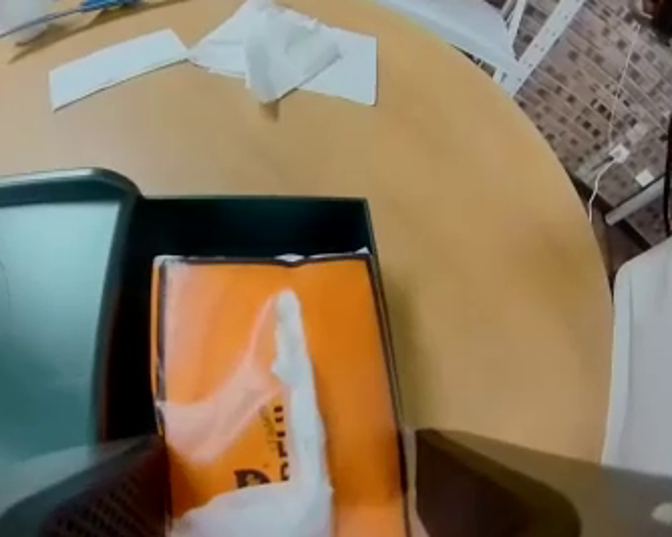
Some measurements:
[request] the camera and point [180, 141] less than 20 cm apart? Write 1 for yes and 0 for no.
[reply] 0
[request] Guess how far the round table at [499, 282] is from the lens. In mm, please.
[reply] 279 mm.
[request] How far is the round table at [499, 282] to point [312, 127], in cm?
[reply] 23 cm
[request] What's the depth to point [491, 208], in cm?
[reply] Its depth is about 31 cm.
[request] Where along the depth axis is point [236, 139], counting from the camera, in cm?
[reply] Maybe 26 cm.
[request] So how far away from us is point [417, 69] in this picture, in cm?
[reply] That's 39 cm.
